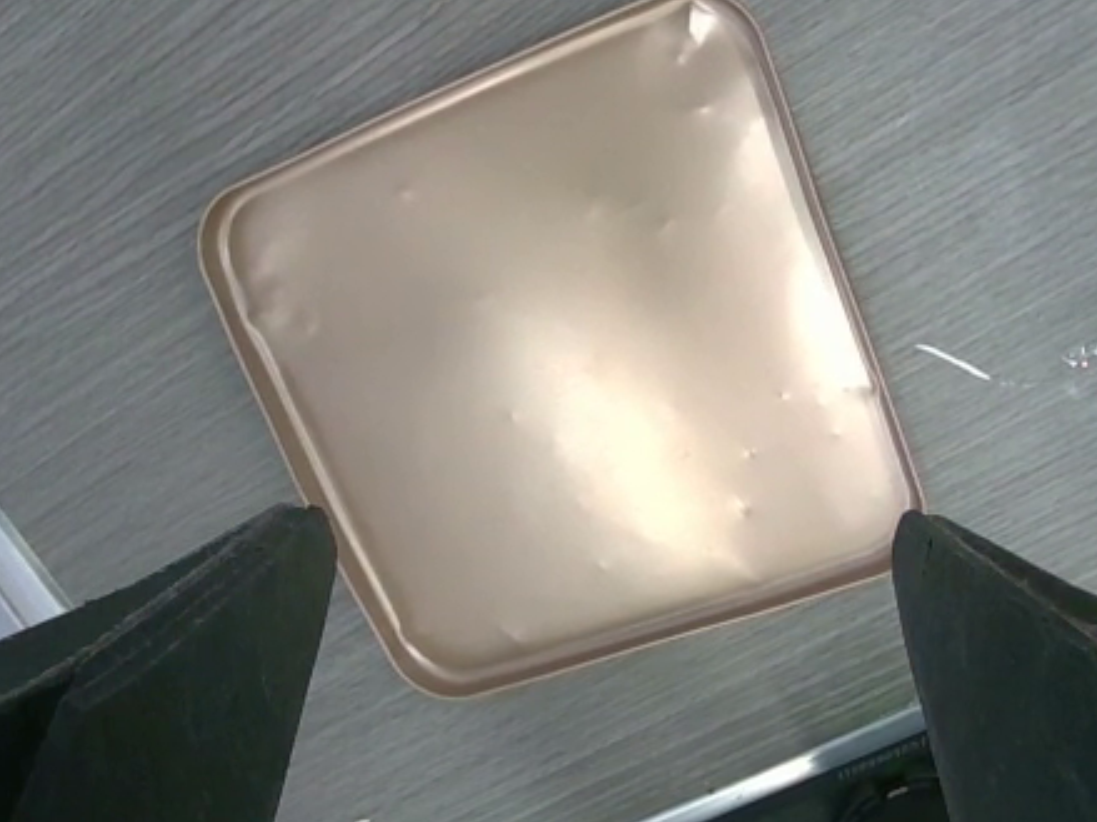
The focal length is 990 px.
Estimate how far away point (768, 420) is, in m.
0.307
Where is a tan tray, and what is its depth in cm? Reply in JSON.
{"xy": [555, 326], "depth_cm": 30.7}
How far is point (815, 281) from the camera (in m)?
0.293
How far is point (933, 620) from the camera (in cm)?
13.0
